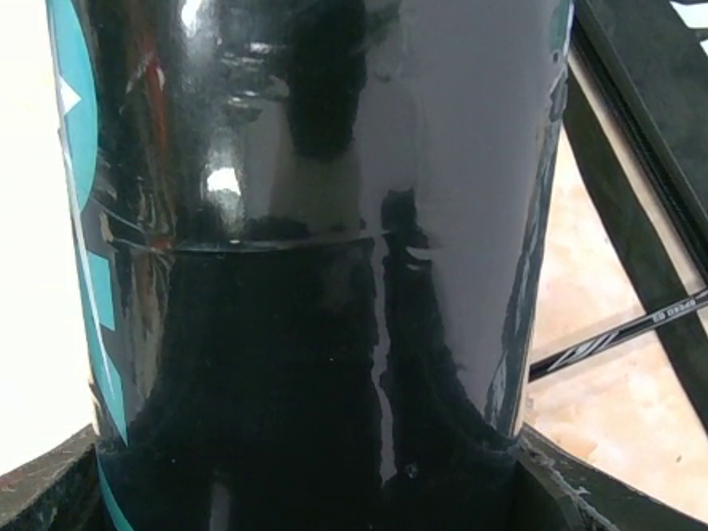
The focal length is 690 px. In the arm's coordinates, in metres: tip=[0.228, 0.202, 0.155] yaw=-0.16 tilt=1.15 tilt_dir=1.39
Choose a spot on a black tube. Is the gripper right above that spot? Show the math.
Black tube: pixel (314, 75)
Going straight down, the gripper lands at: (313, 415)
Gap right in the image ≈ -0.004 m
Gap up in the image ≈ 0.016 m
Image right, in the arm's axes = (cos(yaw), sin(yaw)) = (cos(-0.16), sin(-0.16)) = (0.987, -0.159)
Image up, in the arm's axes = (-sin(yaw), cos(yaw)) = (0.159, 0.987)
Move = gap right × image right + gap up × image up = -0.004 × (0.987, -0.159) + 0.016 × (0.159, 0.987) = (-0.001, 0.016) m
Goal = tip + move = (0.228, 0.202) + (-0.001, 0.016) = (0.227, 0.218) m
Length of the move = √((-0.001)² + 0.016²) = 0.016 m
Lined up (within 0.02 m)? 0.016 < 0.02, so yes
